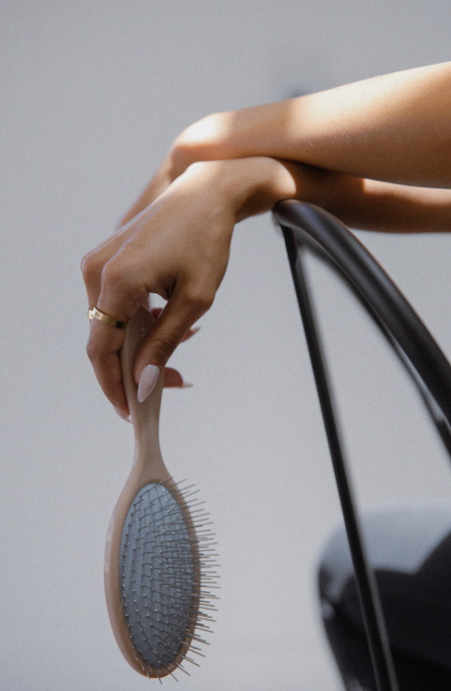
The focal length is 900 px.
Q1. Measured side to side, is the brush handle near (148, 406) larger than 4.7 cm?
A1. no

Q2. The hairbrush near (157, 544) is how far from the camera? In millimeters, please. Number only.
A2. 563

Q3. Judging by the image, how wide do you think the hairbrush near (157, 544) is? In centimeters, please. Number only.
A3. 6.6

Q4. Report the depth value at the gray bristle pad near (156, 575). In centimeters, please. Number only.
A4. 54.7

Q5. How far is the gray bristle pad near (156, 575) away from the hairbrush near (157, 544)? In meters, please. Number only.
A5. 0.022

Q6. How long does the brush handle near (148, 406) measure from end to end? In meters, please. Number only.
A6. 0.110

